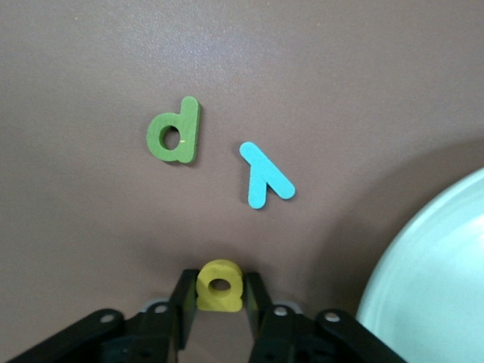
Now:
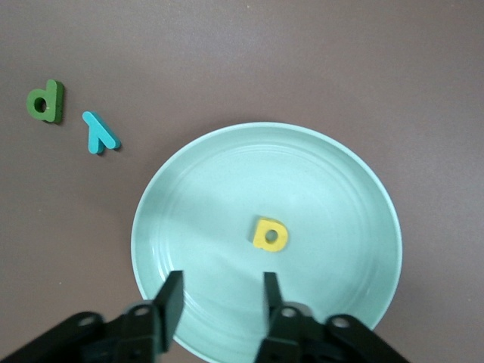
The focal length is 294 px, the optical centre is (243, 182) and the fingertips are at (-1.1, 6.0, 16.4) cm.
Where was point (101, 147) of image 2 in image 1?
[266, 197]
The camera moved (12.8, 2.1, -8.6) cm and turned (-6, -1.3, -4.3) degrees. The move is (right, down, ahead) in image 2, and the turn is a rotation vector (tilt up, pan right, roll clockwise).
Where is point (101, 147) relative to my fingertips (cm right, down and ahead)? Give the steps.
Match in image 1: (266, 197)
Lens distortion: small
Corrected for the turn = (266, 197) rotated by (6, 1.3, 4.3) degrees = (273, 168)
Disparity in x = 273 - 101 = 172 px
Pixels from centre = 273 - 243 = 30 px
Depth = (focal length * move right - pixels from centre * move ahead) / disparity = (294 * 12.8 - 30 * (-8.6)) / 172 = (3763.2 - (-258)) / 172 = 4021.2 / 172 = 23.4 cm
Right of the camera = (x - centre x) * depth / focal length = (101 - 243) * 23.4 / 294 = -11.3 cm
Down from the camera = (y - centre y) * depth / focal length = (147 - 182) * 23.4 / 294 = -2.8 cm
From the fingertips = (right, down, depth) - fingertips = (-11.3, -2.8, 23.4) - (-1.1, 6.0, 16.4) = (-10.2, -8.8, 7.0) cm
Between the fingers? no
